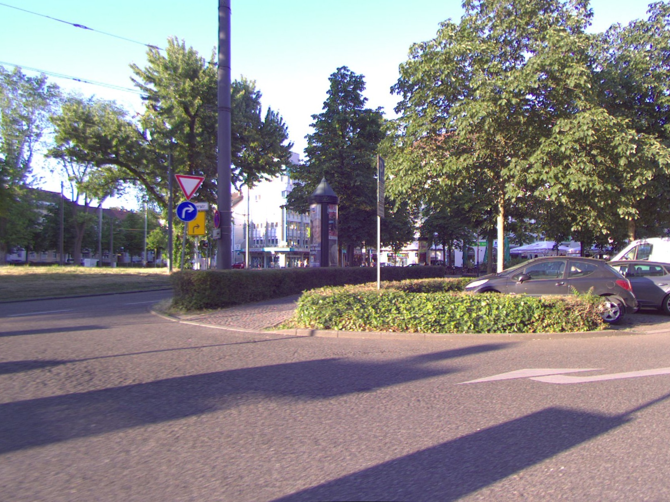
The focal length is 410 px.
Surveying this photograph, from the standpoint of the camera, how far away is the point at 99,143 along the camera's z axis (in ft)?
110

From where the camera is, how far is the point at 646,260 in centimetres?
1083

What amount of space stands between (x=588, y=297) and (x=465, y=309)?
8.32ft

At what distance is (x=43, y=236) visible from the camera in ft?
240

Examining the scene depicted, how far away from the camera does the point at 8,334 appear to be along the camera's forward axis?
23.8 ft

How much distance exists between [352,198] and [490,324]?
20.7 metres

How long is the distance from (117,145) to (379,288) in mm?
31884

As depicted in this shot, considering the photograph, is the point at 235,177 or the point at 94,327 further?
the point at 235,177

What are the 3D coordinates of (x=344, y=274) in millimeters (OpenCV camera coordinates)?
(454, 1080, 19471)

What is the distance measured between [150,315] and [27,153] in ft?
161

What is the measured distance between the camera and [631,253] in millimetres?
12871

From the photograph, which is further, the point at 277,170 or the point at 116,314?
the point at 277,170

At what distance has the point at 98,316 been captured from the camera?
941 centimetres

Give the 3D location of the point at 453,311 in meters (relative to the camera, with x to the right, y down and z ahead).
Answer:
(2.30, 1.12, 7.82)

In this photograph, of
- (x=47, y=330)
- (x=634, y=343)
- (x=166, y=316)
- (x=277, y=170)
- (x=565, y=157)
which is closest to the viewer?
(x=634, y=343)

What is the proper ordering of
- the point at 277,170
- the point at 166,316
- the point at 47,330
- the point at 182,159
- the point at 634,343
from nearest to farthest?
the point at 634,343 < the point at 47,330 < the point at 166,316 < the point at 182,159 < the point at 277,170

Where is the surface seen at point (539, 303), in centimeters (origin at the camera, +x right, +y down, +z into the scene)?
(402, 100, 781)

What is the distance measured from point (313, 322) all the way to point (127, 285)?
686 inches

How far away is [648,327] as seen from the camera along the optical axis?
8301mm

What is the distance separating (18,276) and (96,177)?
16038 mm

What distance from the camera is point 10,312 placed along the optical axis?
10.4 meters

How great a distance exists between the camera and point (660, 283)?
1044 centimetres
